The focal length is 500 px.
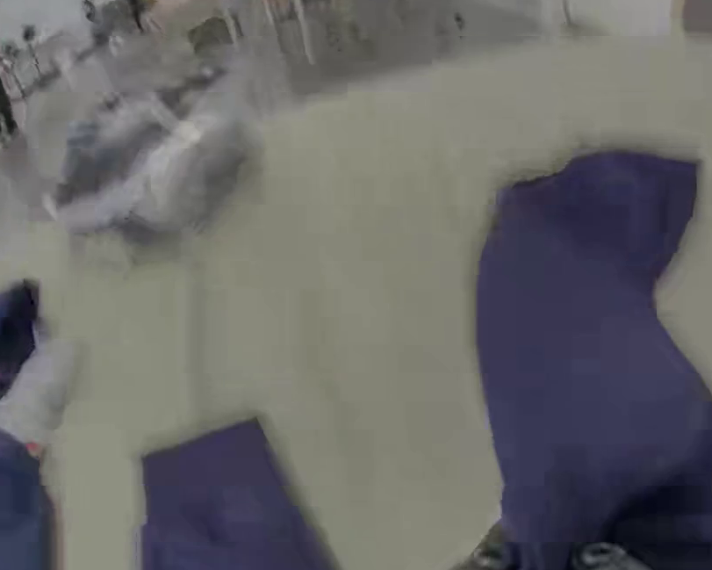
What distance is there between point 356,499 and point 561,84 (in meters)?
0.562

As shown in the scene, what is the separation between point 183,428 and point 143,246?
270 millimetres

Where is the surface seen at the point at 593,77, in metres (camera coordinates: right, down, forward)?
(0.296, -0.288, 0.582)

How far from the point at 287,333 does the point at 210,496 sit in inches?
4.98

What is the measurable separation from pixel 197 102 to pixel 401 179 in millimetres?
2677

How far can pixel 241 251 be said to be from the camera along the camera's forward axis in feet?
1.509

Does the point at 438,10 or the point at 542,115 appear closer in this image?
the point at 542,115

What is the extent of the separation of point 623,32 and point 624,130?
1789 mm

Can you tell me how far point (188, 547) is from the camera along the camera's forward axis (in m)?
0.241

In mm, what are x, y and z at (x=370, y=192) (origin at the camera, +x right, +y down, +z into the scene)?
(12, -86, 475)

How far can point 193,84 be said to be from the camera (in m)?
3.154

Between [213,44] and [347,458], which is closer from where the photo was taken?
[347,458]

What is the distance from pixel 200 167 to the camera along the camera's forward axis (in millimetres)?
535

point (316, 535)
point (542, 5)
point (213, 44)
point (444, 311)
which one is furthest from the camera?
point (213, 44)

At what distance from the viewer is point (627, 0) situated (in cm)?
164.7

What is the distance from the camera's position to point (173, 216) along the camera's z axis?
0.520m

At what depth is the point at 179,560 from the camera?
0.235 meters

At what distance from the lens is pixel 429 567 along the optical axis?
0.705 ft

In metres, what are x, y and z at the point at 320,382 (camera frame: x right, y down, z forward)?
(-0.024, 0.061, 0.319)

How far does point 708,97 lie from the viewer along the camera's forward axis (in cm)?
48.8

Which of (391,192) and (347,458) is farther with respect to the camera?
(391,192)

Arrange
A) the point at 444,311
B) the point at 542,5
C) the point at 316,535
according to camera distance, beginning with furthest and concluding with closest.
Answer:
the point at 542,5 > the point at 444,311 > the point at 316,535

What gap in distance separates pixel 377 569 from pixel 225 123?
0.495m
